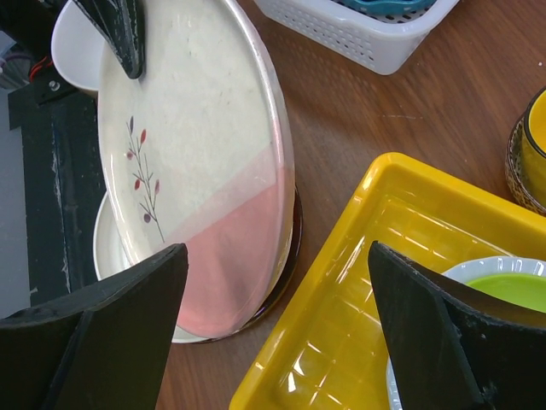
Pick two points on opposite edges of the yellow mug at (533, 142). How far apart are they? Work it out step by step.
Real size ≈ 7.0 cm
Edge pixels: (533, 97), (533, 196)
Size in pixels = 196 − 97 = 99 px
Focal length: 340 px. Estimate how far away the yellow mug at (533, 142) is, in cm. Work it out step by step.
Distance from the camera = focal length × real size ÷ size in pixels = 340 × 7.0 ÷ 99 = 24.0 cm
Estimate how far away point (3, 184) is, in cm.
42.9
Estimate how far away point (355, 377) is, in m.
0.283
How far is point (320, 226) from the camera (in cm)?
33.2
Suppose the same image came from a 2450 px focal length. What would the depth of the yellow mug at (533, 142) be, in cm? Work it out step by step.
Distance from the camera = focal length × real size ÷ size in pixels = 2450 × 7.0 ÷ 99 = 173.2 cm
